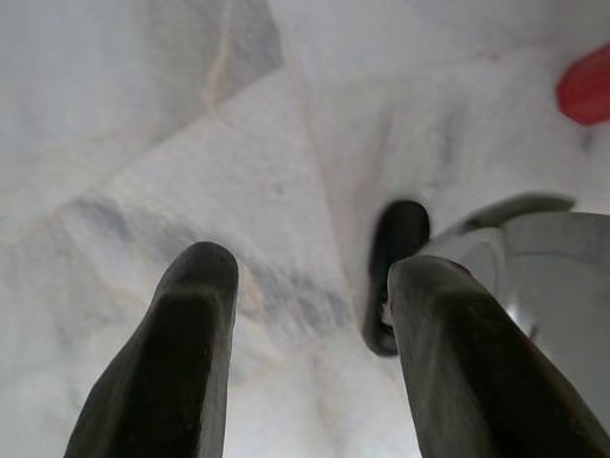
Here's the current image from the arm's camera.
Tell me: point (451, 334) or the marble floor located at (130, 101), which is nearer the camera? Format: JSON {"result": "point (451, 334)"}
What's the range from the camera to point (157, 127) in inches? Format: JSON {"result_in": 24.7}
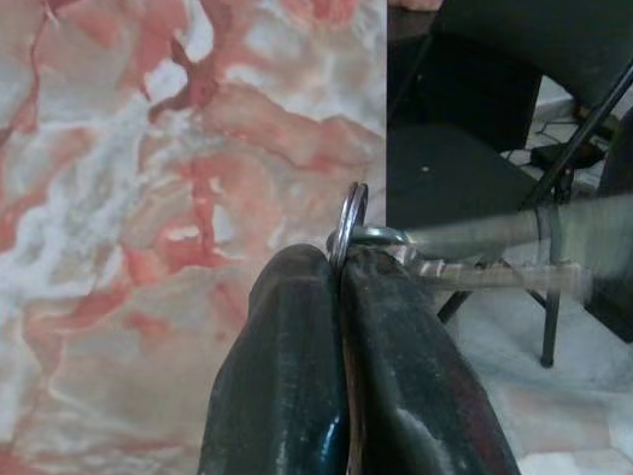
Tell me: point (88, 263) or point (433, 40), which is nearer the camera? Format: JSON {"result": "point (88, 263)"}
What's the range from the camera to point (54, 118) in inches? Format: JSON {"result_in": 11.7}
